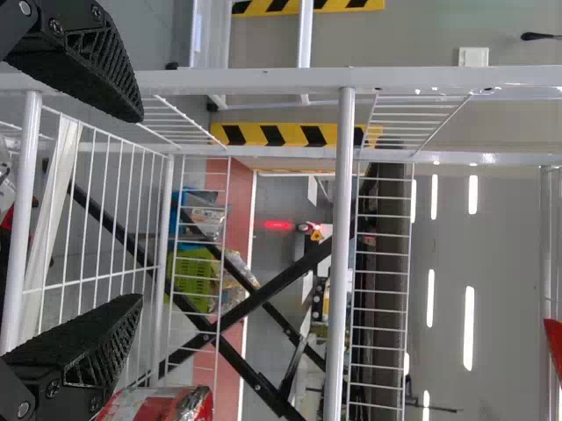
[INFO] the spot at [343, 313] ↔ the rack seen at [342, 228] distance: 0.2 ft.
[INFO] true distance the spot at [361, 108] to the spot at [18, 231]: 4.7 ft.
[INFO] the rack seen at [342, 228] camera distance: 0.8 ft.
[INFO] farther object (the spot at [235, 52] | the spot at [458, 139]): The spot at [235, 52].
